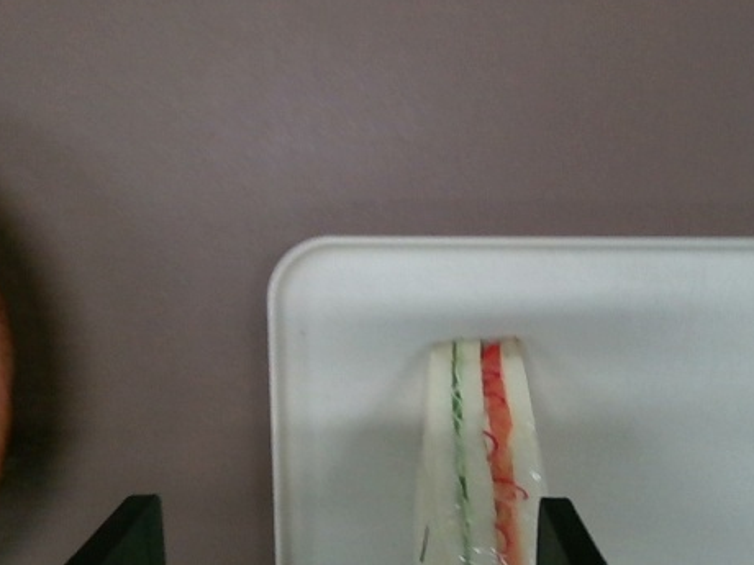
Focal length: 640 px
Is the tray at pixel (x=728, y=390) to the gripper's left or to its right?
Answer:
right
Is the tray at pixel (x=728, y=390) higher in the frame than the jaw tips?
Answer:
yes
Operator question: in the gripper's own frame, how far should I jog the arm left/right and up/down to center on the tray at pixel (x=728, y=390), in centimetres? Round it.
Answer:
19 to the right; 3 down
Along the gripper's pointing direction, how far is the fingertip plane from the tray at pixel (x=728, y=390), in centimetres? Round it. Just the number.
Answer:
18
